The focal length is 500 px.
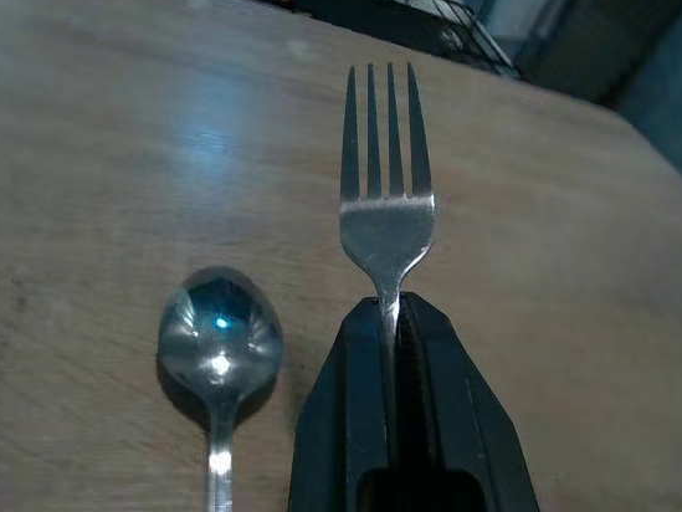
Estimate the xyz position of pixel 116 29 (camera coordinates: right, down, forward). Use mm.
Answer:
(-131, -132, 288)

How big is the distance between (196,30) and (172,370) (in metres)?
0.265

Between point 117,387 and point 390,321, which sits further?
point 117,387

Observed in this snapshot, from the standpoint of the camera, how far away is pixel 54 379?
13.1 centimetres

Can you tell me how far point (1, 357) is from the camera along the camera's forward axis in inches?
5.16

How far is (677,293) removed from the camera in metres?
0.274

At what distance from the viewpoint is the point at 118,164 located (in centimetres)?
20.1

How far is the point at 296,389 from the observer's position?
150 mm

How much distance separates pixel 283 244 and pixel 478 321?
0.084 metres

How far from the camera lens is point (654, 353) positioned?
22.7 cm

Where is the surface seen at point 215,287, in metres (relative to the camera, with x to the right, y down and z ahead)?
(-0.039, 0.010, 0.156)

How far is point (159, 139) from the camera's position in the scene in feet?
0.730

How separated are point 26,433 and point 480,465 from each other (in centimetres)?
10.9

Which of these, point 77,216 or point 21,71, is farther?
point 21,71

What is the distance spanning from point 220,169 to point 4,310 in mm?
105

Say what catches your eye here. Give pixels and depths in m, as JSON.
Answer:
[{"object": "silver metal fork", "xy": [388, 231], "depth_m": 0.122}, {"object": "silver spoon", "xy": [218, 367], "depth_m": 0.134}]

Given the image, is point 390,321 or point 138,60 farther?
point 138,60

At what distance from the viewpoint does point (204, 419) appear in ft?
0.449
